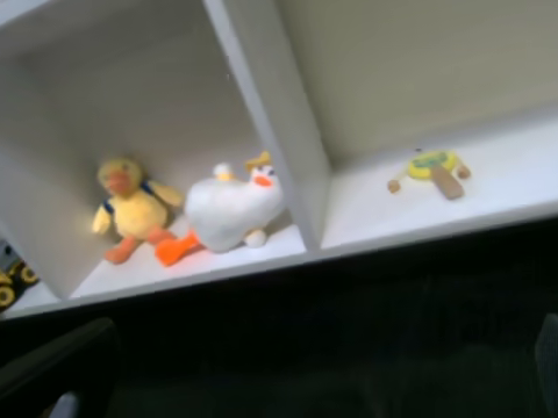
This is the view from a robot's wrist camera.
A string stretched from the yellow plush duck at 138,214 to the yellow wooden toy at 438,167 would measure 36.3cm.
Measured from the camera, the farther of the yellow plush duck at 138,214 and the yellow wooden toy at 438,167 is the yellow plush duck.
